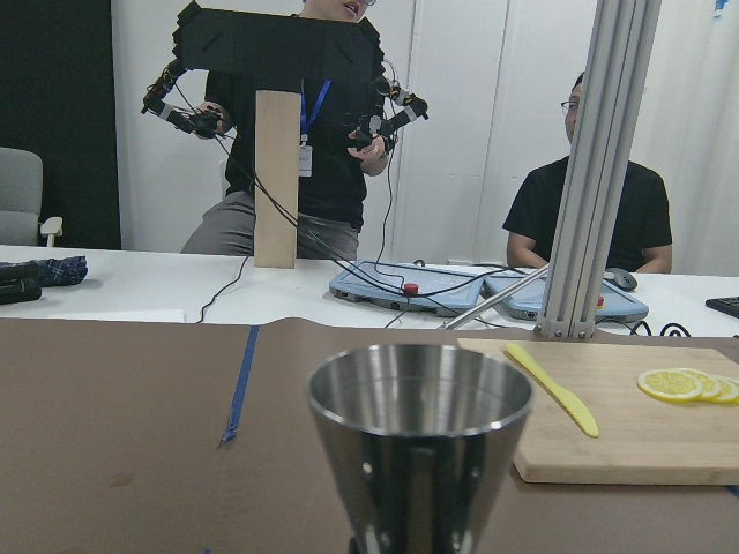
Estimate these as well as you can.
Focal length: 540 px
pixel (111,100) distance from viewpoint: 7.1 feet
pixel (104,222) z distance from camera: 7.5 feet
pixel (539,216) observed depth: 5.9 feet
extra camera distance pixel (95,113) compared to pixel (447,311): 3.8 feet
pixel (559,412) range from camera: 1.6 feet
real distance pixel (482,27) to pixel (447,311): 6.1 feet
